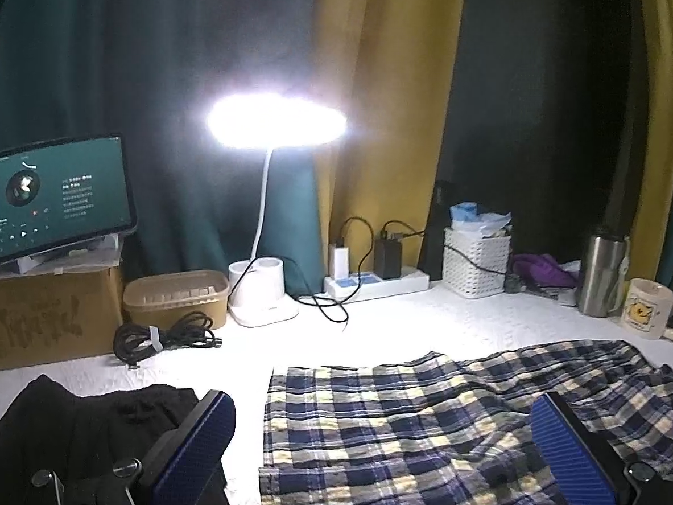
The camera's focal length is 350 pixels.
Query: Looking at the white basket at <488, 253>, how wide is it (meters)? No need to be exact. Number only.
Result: 0.12
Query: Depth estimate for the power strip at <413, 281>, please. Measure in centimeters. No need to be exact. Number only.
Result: 64
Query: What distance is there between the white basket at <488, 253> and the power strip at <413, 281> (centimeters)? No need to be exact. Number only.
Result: 15
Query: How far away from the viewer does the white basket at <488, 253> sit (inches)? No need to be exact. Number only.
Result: 24
